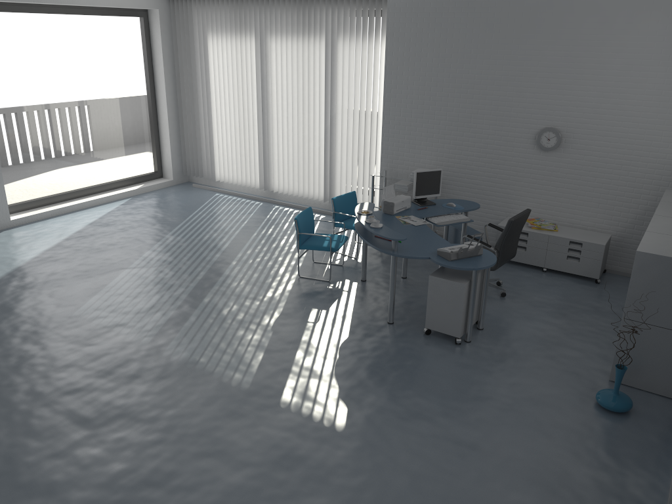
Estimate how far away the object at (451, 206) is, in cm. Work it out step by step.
Opposite edges: (444, 203), (463, 208)
Actual span ~ 23.2 cm
Apparent span = sqrt((463 - 444)**2 + (208 - 203)**2) = 20 px
Focal length ~ 580 px
Depth = focal length * actual span / apparent span = 580 * 23.2 / 20 = 672.8 cm
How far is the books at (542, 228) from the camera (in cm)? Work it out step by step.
Opposite edges: (531, 228), (558, 228)
Actual span ~ 32.6 cm
Apparent span = 558 - 531 = 27 px
Depth = focal length * actual span / apparent span = 580 * 32.6 / 27 = 700.3 cm
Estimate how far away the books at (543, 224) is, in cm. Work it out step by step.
Opposite edges: (526, 222), (556, 225)
Actual span ~ 36.6 cm
Apparent span = sqrt((556 - 526)**2 + (225 - 222)**2) = 30 px
Depth = focal length * actual span / apparent span = 580 * 36.6 / 30 = 707.6 cm
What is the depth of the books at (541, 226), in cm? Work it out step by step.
Opposite edges: (528, 225), (557, 227)
Actual span ~ 35.6 cm
Apparent span = sqrt((557 - 528)**2 + (227 - 225)**2) = 29 px
Depth = focal length * actual span / apparent span = 580 * 35.6 / 29 = 712.0 cm
